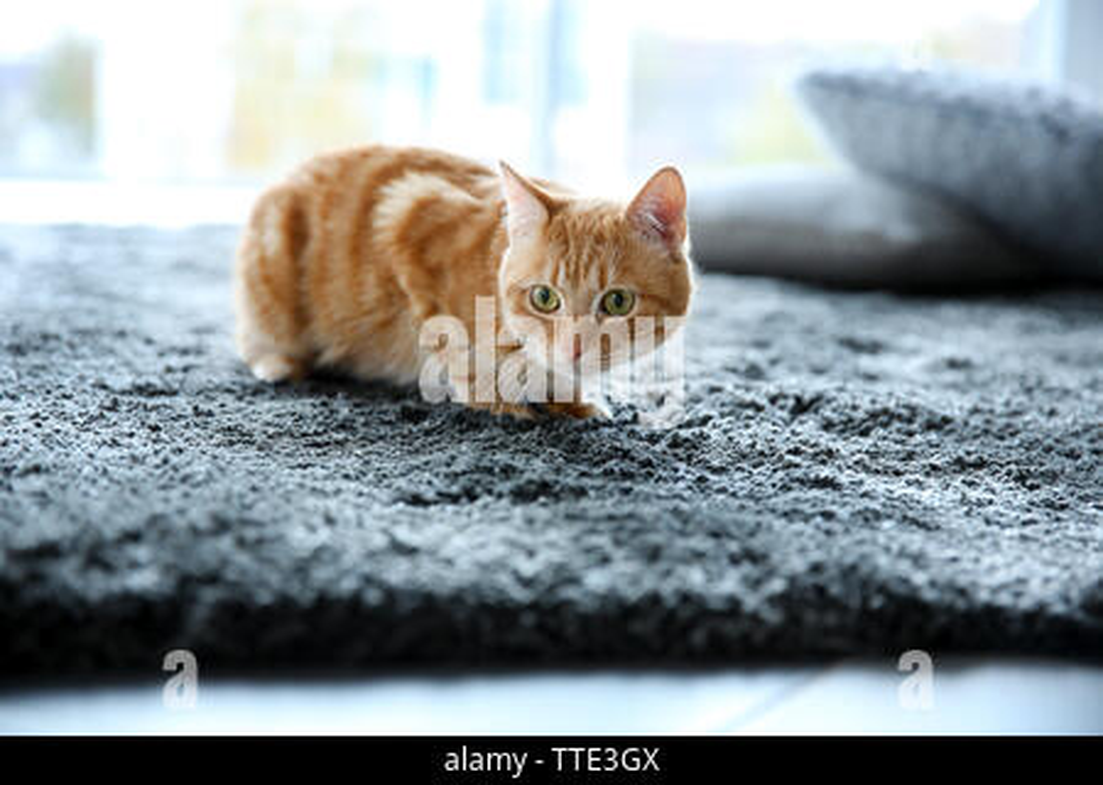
The ginger cat at 442,258 has a width of 0.142 m.
The estimated depth of the ginger cat at 442,258 from the camera is 0.979 m.
